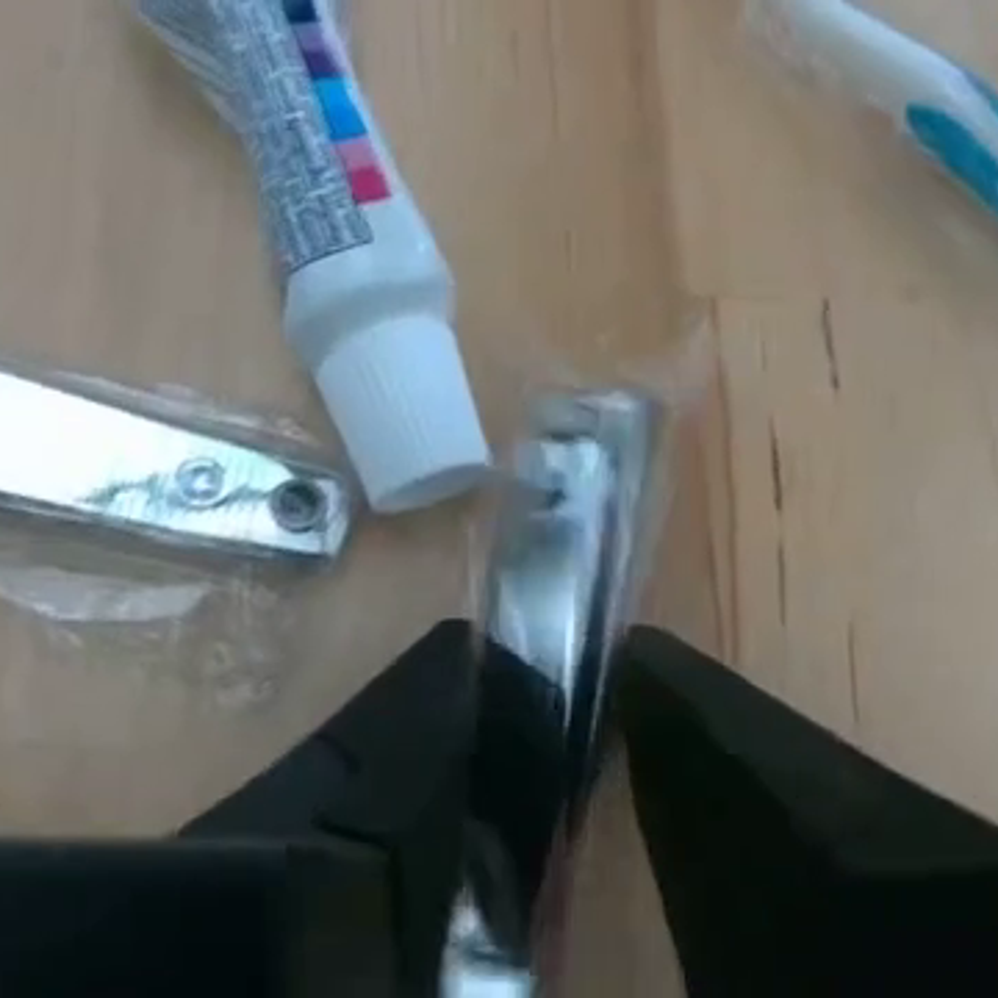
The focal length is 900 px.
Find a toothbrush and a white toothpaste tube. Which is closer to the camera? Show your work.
Toothbrush: at (968, 128), depth ≈ 12.5 cm
White toothpaste tube: at (259, 45), depth ≈ 9.8 cm
Comparison: 9.8 < 12.5
Answer: white toothpaste tube
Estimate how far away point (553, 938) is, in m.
0.096
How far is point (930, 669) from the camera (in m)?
0.114
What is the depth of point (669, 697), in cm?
8.6
